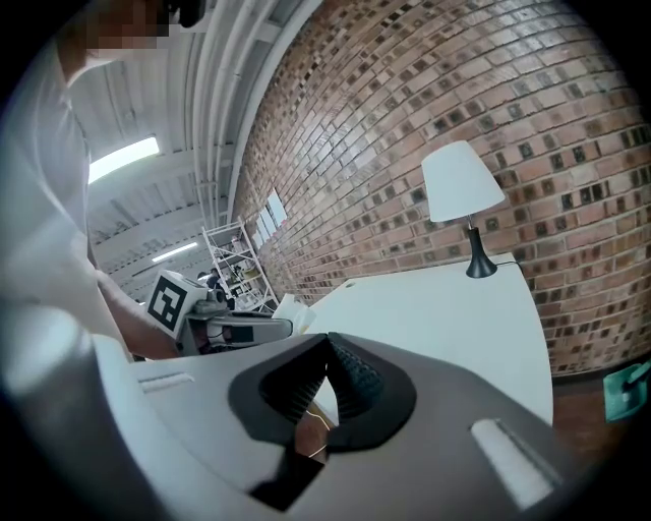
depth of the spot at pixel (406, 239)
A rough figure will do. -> Close to 61 centimetres.
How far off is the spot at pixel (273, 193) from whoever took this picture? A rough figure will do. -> Roughly 128 centimetres.
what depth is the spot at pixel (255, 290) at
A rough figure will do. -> Roughly 246 centimetres from the viewpoint.
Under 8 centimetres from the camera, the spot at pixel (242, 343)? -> No.
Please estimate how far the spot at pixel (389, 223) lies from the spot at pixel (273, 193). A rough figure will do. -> Close to 108 centimetres.
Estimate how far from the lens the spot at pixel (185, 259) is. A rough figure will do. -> That's 337 centimetres.
